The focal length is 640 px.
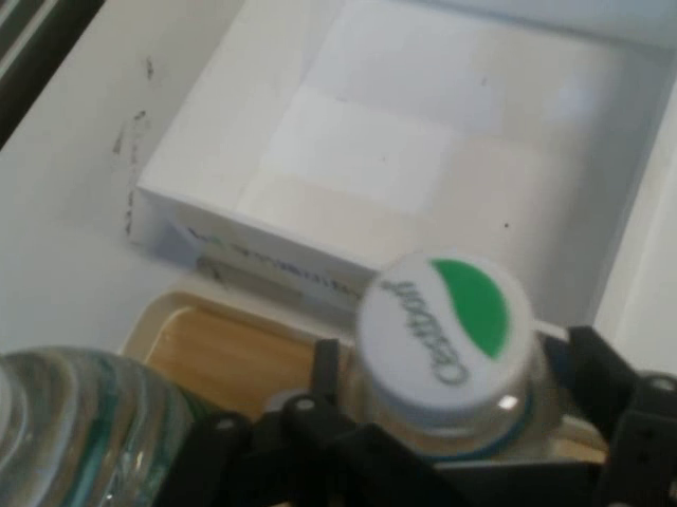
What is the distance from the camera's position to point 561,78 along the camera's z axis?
34.9cm

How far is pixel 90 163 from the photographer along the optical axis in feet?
1.274

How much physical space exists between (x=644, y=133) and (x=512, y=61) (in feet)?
0.265

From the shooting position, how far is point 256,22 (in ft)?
1.040

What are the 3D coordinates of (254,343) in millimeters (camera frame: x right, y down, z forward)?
(-42, 45, 319)

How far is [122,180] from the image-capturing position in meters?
0.379

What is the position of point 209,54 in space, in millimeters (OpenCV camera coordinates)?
(-81, -125, 406)

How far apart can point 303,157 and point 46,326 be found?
167 millimetres

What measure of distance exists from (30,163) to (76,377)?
275 millimetres

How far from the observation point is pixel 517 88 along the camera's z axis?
35.2 centimetres

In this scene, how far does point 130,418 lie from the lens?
175 mm

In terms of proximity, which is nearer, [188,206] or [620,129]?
[188,206]

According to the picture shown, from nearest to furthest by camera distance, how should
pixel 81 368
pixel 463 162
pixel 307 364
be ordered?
pixel 81 368
pixel 307 364
pixel 463 162

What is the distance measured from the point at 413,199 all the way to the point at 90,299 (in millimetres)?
183

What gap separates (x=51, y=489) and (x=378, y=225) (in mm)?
213

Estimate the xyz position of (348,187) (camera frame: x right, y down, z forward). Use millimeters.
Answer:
(5, -36, 346)

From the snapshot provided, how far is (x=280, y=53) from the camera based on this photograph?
0.348 metres

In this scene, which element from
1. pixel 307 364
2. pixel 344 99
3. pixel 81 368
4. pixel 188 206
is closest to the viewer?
pixel 81 368

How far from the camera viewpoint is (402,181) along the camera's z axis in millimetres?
342

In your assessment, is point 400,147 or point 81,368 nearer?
point 81,368

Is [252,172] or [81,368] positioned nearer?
[81,368]

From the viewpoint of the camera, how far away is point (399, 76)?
36.9 cm

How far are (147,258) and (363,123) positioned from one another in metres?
0.142
